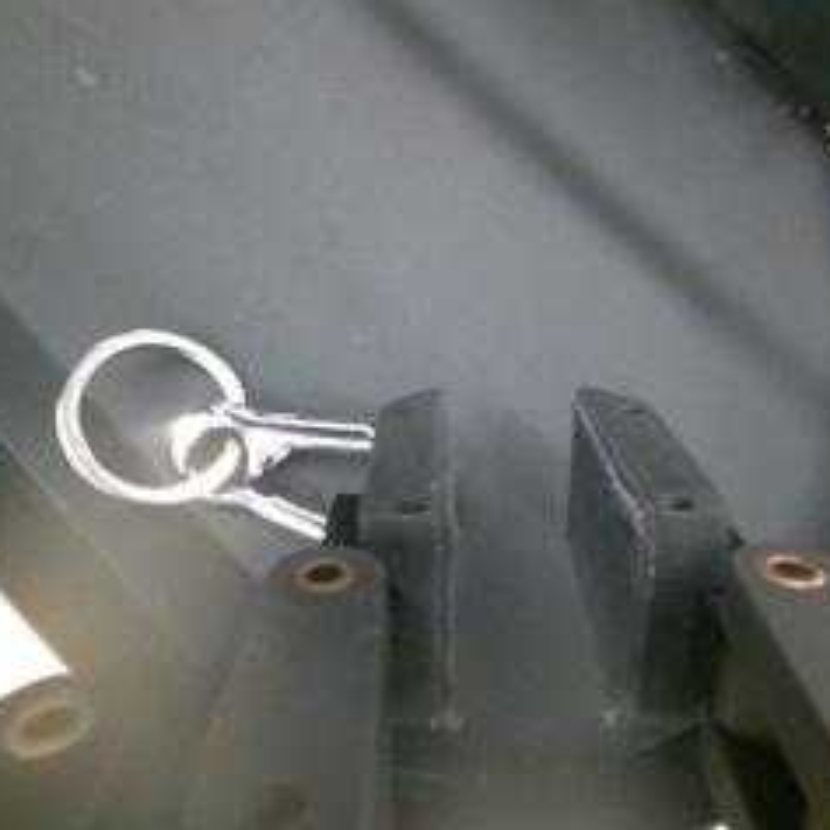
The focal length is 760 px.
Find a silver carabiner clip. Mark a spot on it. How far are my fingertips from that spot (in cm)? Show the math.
Where the fingertips would meet: at (503, 453), depth ~ 11.2 cm
Silver carabiner clip: at (267, 436), depth ~ 13.6 cm
Ahead = object depth - fingertip depth = 13.6 - 11.2 = 2.4 cm
Right of the fingertips ~ -4.0 cm
Down from the fingertips ~ -0.2 cm
Total distance = sqrt(ahead**2 + right**2 + down**2) = sqrt(2.4**2 + (-4.0)**2 + (-0.2)**2) = 4.7 cm
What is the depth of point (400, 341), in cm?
13.8
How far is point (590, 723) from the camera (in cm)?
12.1
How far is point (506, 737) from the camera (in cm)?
13.0
